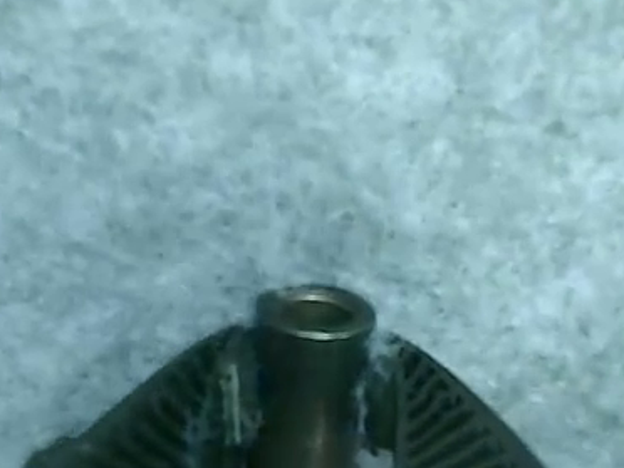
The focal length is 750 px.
In this picture, how far from the camera is the sleeve at column 311, row 416? Use mm. Just the number.

108

Where along the depth axis is the spot at pixel column 22, row 299, counting from the camera? Use mm. Just the number.

125

Estimate, in the real 3D scene, the distance from the sleeve at column 311, row 416 to the spot at pixel column 104, row 185. Use mm. Just the number.

47

Does the spot at pixel column 277, row 86 sit beyond the 200 mm mark from the camera?

no

Say how far the spot at pixel column 163, row 264 is from the spot at pixel column 544, row 143. Use mm. Just the number.

61

how far is the spot at pixel column 138, row 62 from the spot at pixel column 277, row 86 in real life
Use mm. Just the number.

21

